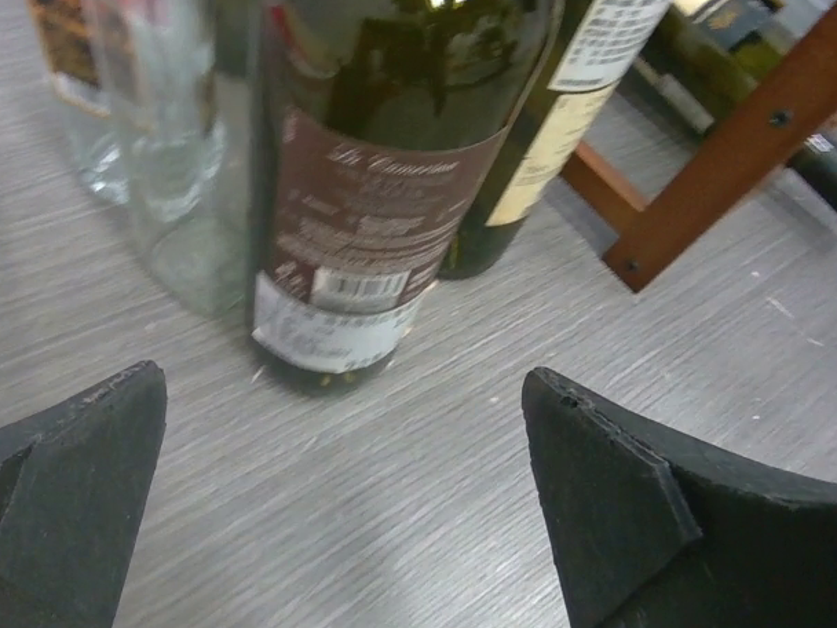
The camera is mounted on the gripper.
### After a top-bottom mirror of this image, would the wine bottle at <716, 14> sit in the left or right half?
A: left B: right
B

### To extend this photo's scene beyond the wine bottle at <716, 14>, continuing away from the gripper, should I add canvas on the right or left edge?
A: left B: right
B

